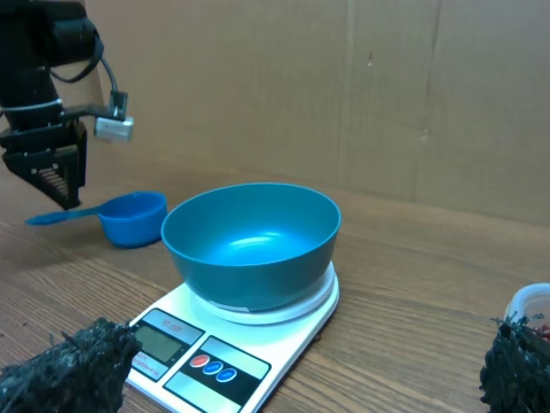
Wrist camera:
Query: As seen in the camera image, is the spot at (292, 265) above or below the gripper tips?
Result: above
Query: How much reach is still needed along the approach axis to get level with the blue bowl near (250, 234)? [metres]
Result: around 0.308 metres
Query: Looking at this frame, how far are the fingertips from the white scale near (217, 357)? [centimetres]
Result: around 24.4 centimetres
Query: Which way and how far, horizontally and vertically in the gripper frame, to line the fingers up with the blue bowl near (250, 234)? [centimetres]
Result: 7.6 centimetres to the left, 14.0 centimetres down
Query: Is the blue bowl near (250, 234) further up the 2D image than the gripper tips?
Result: yes
